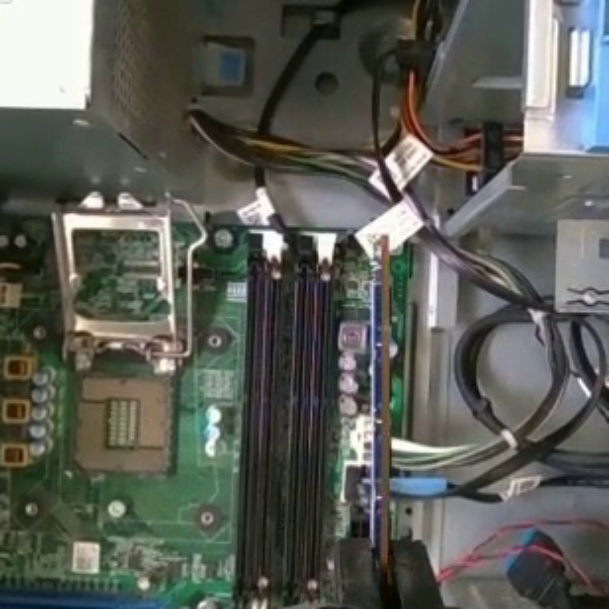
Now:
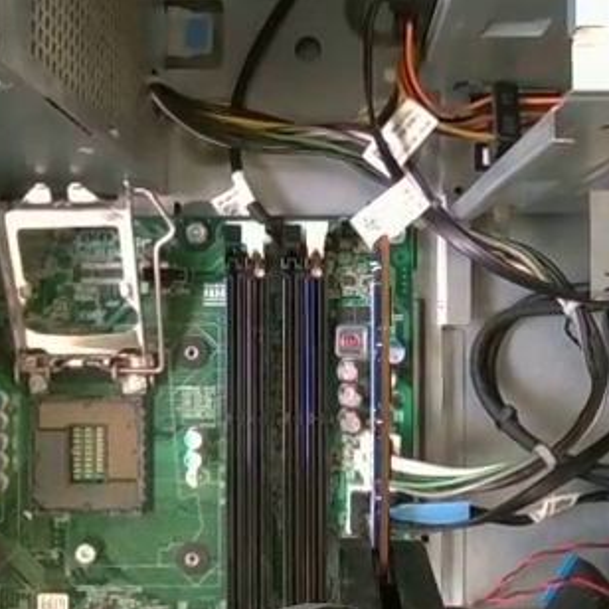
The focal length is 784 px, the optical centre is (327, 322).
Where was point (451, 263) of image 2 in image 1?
[441, 275]
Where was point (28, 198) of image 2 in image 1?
[84, 204]
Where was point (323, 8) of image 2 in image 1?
[340, 49]
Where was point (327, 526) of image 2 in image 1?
[325, 496]
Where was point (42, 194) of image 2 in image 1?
[96, 201]
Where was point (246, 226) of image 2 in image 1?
[266, 234]
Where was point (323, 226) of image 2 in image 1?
[332, 237]
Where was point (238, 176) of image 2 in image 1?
[261, 192]
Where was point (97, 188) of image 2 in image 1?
[142, 198]
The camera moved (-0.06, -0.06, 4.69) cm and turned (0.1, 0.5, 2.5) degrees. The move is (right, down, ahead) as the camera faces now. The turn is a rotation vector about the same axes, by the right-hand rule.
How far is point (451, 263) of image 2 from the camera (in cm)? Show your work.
In image 1: (441, 275)
Lens distortion: small
Without the rotation = (441, 275) rotated by (-0.1, -0.5, -2.5) degrees = (432, 272)
Disparity in x = 432 - 451 = -19 px
Pixels from centre = 432 - 327 = 105 px
Depth = (focal length * move right - pixels from centre * move ahead) / disparity = (784 * (-0.06) - 105 * 4.69) / (-19) = (-47.04 - 492.45) / (-19) = -539.49 / (-19) = 28.4 cm
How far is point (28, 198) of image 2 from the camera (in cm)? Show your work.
In image 1: (84, 204)
Lens distortion: small
Without the rotation = (84, 204) rotated by (-0.1, -0.5, -2.5) degrees = (72, 216)
Disparity in x = 72 - 28 = 44 px
Pixels from centre = 72 - 327 = -255 px
Depth = (focal length * move right - pixels from centre * move ahead) / disparity = (784 * (-0.06) - (-255) * 4.69) / 44 = (-47.04 - (-1195.95)) / 44 = 1148.91 / 44 = 26.1 cm
